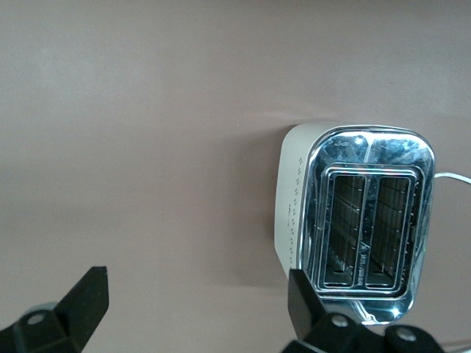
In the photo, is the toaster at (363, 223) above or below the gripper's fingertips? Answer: above
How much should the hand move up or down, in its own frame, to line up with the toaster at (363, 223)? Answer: down: 3.2 cm
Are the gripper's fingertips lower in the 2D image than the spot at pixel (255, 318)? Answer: no
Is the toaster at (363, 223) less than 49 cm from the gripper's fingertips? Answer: yes
